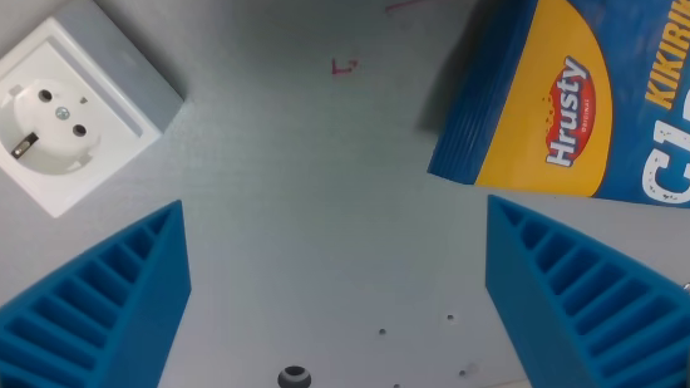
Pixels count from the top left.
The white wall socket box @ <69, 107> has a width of 7.4 cm.
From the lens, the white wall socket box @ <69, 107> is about 31.3 cm away.
